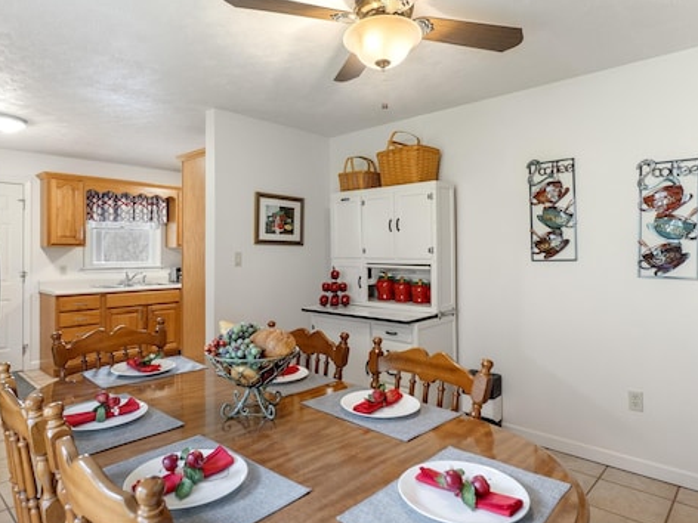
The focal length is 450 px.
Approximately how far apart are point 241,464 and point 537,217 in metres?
2.53

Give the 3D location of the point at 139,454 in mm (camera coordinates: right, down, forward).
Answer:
(-553, 507, 1208)

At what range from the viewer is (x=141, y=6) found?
192 centimetres

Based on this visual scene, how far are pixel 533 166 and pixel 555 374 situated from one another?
1357 millimetres

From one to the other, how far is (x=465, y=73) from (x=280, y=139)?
1.65 m

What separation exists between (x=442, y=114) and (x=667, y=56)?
1.40 m

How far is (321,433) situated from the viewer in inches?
54.0

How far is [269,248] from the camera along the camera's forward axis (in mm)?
3698

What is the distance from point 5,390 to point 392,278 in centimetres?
284

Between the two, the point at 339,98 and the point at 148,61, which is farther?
the point at 339,98

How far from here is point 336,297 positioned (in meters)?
3.75

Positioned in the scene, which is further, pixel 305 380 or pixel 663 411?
pixel 663 411

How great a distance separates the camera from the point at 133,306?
4.87 m

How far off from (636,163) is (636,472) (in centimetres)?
176

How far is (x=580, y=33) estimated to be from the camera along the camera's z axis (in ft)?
7.37

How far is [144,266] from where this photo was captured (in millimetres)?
5664

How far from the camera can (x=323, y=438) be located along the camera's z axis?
4.40 feet

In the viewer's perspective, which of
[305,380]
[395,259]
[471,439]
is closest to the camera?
[471,439]

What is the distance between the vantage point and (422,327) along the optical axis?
122 inches

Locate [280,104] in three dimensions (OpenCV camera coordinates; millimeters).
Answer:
(-500, -1142, 3220)

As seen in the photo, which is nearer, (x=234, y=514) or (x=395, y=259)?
(x=234, y=514)

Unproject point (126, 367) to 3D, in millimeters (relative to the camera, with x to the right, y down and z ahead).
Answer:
(-965, 454, 1962)

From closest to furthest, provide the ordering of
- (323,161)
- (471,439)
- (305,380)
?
(471,439)
(305,380)
(323,161)
